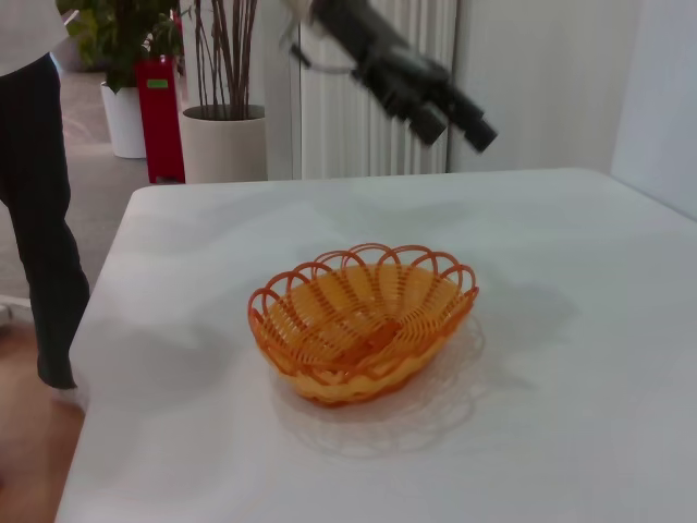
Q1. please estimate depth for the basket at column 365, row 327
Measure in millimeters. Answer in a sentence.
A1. The basket at column 365, row 327 is at a depth of 462 millimeters.

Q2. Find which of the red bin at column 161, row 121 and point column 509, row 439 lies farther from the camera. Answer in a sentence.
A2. Given the red bin at column 161, row 121 and point column 509, row 439, the farther one from the lens is the red bin at column 161, row 121.

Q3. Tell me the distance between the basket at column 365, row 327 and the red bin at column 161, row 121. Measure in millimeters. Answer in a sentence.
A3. A straight line from the basket at column 365, row 327 to the red bin at column 161, row 121 would be 2292 millimeters long.

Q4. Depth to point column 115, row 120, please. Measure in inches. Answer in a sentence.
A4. Point column 115, row 120 sits 110.2 inches from the camera.

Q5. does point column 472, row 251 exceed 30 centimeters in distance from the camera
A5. yes

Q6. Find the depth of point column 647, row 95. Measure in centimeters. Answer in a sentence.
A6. Point column 647, row 95 lies at roughly 77.3 centimeters from the camera.

